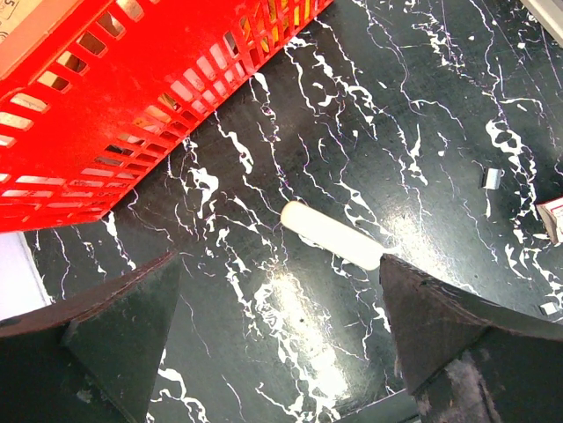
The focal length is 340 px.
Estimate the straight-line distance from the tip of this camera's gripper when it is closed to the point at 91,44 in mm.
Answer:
172

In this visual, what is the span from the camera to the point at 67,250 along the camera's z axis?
1.347ft

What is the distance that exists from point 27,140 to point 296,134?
0.24 metres

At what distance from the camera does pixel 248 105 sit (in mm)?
388

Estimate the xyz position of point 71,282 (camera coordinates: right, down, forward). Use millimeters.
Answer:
(-253, 81, 407)

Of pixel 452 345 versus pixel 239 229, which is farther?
pixel 239 229

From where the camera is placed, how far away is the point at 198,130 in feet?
1.29

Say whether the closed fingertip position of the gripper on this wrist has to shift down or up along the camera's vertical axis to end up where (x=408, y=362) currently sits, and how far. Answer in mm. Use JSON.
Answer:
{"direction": "down", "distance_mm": 30}

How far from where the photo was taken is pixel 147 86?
0.26 meters

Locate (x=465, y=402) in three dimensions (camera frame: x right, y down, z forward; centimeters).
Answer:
(4.3, 4.4, 7.9)

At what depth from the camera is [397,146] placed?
14.21 inches

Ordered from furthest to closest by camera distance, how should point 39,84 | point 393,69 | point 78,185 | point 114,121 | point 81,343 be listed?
point 393,69 → point 78,185 → point 114,121 → point 39,84 → point 81,343

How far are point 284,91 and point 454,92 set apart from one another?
0.18m

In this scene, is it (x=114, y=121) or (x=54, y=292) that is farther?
(x=54, y=292)

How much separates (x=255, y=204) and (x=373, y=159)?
136mm

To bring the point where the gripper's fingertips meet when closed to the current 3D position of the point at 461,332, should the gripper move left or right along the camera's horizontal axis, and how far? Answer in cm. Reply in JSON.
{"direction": "right", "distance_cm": 4.4}

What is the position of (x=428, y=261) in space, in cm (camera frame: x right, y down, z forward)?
(15.0, 4.8, 35.0)

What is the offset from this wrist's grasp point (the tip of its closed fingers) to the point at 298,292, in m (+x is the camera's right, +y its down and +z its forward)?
(0.019, 0.063, 0.218)

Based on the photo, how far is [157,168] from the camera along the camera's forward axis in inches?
15.72

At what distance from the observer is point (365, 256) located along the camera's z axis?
30.6 cm

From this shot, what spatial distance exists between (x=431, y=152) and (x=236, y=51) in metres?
0.22

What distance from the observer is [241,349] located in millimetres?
373

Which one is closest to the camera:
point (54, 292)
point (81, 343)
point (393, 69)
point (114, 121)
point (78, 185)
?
point (81, 343)

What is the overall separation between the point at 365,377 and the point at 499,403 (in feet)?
1.03

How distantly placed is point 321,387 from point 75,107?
33.6cm

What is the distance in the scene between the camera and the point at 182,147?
0.40 meters

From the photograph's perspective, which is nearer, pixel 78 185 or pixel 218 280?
pixel 78 185
